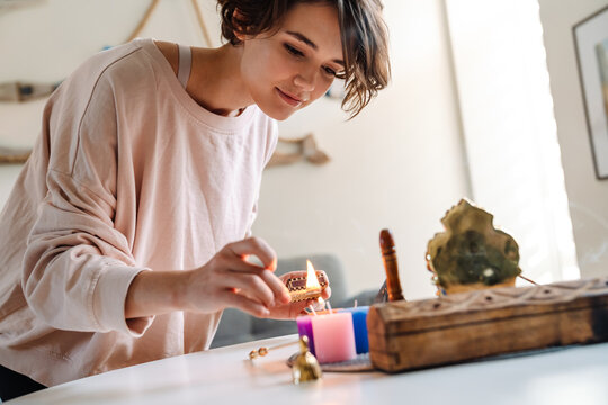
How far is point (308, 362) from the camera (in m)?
0.637
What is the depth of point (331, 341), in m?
0.748
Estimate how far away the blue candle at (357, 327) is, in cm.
81.2
